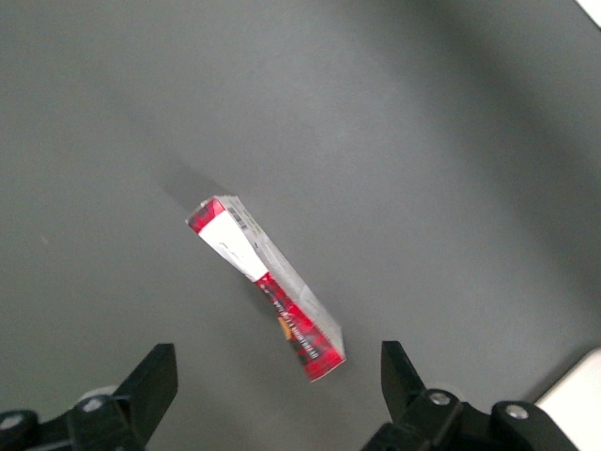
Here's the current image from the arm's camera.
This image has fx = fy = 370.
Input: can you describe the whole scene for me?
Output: a narrow red and white box lies at an angle on a plain grey surface, near the middle of the view. two black gripper fingers with visible screws poke in from the bottom corners. there are soft shadows on the surface and bits of something white at the right edge.
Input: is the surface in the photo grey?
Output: yes, it's a plain grey surface.
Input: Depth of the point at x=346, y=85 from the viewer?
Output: 0.438 m
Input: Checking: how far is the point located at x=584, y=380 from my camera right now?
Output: 0.446 m
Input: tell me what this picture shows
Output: it shows a slim red and white package on a grey surface, seen from above with a black robot gripper at the bottom of the frame.
